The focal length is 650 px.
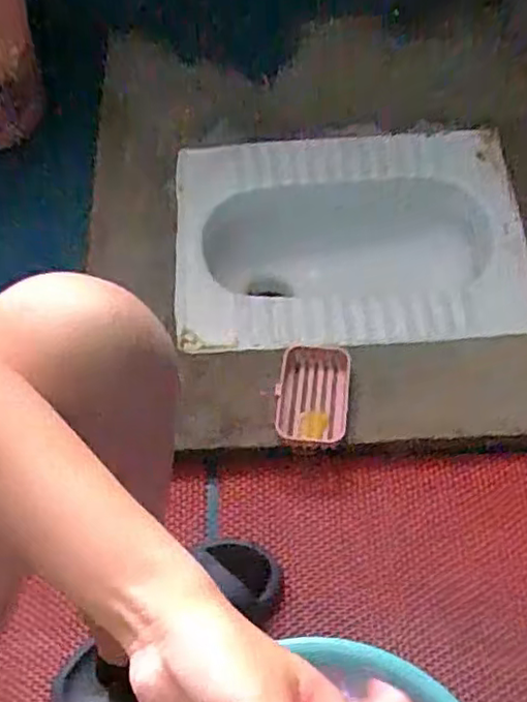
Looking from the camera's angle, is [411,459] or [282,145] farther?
[282,145]

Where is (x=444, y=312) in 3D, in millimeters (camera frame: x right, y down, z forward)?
(256, -44, 932)

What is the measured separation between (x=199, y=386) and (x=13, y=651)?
15.16 inches

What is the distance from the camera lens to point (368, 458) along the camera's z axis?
80.3 cm

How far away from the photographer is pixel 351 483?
80.7 cm

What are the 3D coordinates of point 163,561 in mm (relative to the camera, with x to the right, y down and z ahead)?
(-43, 92, 269)

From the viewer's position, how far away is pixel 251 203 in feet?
3.613

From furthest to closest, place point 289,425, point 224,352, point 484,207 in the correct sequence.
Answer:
point 484,207, point 224,352, point 289,425

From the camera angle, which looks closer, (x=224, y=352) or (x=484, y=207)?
(x=224, y=352)

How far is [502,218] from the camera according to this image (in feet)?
3.214

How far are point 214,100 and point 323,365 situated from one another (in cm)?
45.5

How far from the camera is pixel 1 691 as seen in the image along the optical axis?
642 millimetres

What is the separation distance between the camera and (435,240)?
1.061 m

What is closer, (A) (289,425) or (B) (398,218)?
(A) (289,425)

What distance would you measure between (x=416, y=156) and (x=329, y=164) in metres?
0.130

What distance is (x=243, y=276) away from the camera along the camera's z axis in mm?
1146

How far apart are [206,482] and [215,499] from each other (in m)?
0.027

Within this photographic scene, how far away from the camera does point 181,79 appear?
3.293ft

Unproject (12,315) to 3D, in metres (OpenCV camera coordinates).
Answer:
(-0.140, -0.015, 0.386)

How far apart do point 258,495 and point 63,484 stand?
1.833ft

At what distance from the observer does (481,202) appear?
1030mm

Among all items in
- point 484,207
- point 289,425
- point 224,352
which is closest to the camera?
point 289,425

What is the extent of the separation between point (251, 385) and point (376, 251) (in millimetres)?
363
